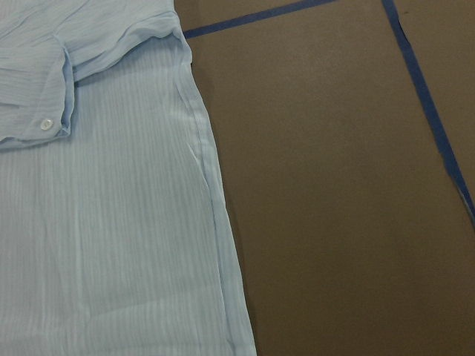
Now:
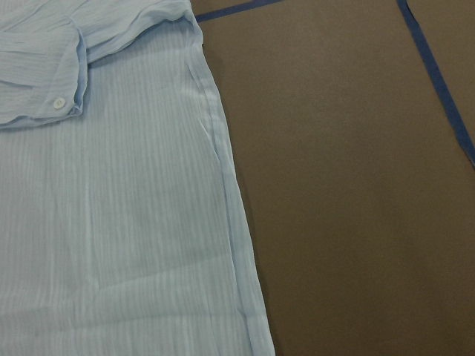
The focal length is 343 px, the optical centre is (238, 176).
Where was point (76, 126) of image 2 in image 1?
[65, 148]
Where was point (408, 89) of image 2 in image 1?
[398, 114]
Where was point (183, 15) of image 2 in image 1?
[171, 33]
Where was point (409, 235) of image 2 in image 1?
[395, 266]
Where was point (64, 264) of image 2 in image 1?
[56, 291]
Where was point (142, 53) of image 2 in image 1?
[130, 71]
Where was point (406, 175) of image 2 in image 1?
[394, 204]
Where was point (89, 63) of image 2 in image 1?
[76, 82]
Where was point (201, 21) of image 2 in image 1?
[190, 37]
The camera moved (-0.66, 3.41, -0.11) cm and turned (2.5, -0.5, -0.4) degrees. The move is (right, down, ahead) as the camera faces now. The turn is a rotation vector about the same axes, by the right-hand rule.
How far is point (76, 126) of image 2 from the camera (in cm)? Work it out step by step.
Match in image 1: (65, 148)
Lens distortion: small
Corrected for the turn = (65, 148) rotated by (-2.5, 0.5, 0.4) degrees = (69, 162)
Shift in y = 162 - 126 = 36 px
Pixels from centre = 162 - 176 = -14 px
Depth = (focal length * move down - pixels from centre * move ahead) / shift = (343 * 3.41 - (-14) * (-0.11)) / 36 = (1169.63 - 1.54) / 36 = 1168.09 / 36 = 32.4 cm
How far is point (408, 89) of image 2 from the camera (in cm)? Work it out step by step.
Match in image 1: (398, 114)
Lens distortion: small
Corrected for the turn = (398, 114) rotated by (-2.5, 0.5, 0.4) degrees = (401, 130)
Shift in y = 130 - 89 = 41 px
Pixels from centre = 130 - 176 = -46 px
Depth = (focal length * move down - pixels from centre * move ahead) / shift = (343 * 3.41 - (-46) * (-0.11)) / 41 = (1169.63 - 5.06) / 41 = 1164.57 / 41 = 28.4 cm
